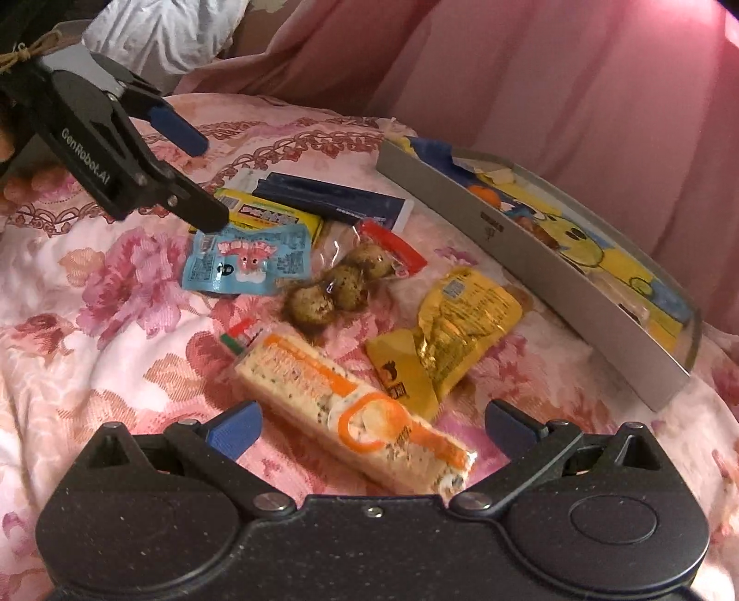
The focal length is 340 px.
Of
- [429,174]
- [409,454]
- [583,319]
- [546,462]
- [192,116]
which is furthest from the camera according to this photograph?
[192,116]

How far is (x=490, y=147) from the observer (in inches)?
22.33

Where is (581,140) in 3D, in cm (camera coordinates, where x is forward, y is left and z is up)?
(44.1, -34.6, 29.5)

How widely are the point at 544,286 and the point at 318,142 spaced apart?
0.916 ft

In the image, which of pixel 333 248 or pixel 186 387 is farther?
pixel 333 248

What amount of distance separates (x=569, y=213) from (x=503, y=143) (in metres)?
0.230

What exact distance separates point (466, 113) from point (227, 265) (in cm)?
54.3

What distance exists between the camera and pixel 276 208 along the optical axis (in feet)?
0.885

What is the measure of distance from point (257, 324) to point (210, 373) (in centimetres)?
4.6

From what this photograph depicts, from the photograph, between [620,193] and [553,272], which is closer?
[553,272]

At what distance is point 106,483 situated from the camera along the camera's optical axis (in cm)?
4.9

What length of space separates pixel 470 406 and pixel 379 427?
79 millimetres

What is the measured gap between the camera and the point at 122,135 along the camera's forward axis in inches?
4.22

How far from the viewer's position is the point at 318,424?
150 millimetres

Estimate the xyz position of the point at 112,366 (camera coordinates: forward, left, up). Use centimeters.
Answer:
(13.7, 13.2, -2.4)

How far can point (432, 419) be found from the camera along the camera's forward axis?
7.65 inches

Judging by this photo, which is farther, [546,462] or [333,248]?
[333,248]

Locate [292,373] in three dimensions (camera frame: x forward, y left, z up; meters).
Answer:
(0.162, 0.039, -0.027)

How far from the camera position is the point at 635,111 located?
1.129 feet

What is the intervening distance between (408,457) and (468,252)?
0.544 feet

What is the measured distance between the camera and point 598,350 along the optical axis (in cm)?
19.4

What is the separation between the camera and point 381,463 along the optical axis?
0.475ft

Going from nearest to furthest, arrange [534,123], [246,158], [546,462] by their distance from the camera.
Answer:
[546,462], [246,158], [534,123]
